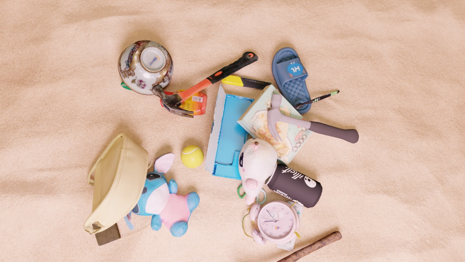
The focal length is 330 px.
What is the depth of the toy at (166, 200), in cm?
89.8
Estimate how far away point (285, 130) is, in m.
0.940
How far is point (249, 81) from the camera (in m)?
1.013
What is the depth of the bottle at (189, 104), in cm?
97.8
